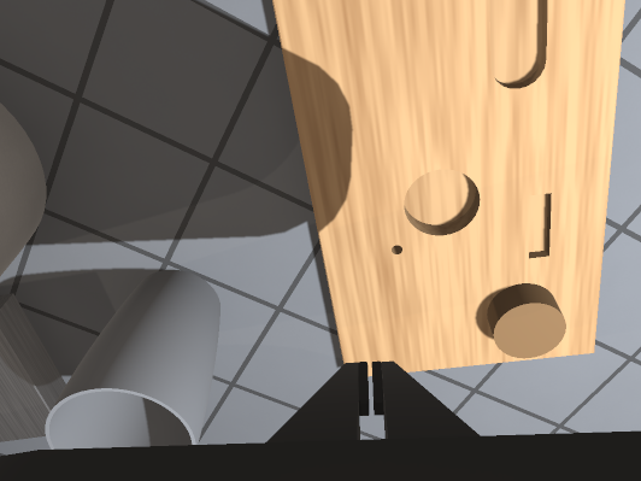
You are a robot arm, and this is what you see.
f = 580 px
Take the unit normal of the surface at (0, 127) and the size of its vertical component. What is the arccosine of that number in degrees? ~86 degrees
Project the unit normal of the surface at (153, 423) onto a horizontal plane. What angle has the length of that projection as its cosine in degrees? ~3 degrees
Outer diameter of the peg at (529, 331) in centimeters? ~3.0 cm
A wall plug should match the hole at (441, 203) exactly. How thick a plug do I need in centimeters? ~2.9 cm
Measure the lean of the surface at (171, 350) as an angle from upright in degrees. ~3 degrees
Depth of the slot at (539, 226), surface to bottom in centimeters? ~0.4 cm
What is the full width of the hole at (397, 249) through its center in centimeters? ~0.4 cm
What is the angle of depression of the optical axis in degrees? ~57 degrees
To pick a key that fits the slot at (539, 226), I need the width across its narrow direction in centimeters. ~0.8 cm
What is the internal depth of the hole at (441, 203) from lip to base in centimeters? ~0.8 cm
